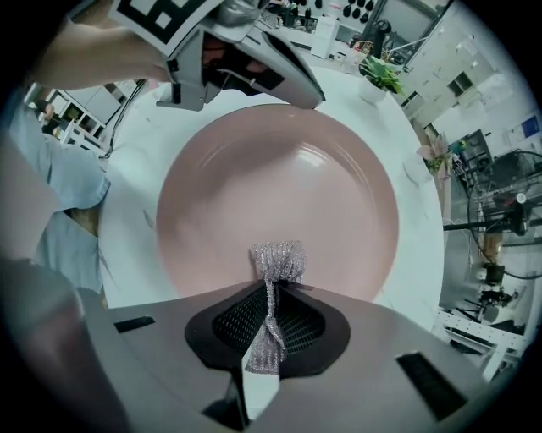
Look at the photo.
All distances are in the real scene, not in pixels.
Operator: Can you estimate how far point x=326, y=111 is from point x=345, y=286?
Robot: 10.3 in
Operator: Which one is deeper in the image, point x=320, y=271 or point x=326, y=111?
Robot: point x=326, y=111
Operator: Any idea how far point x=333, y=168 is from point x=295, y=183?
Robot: 2.1 in
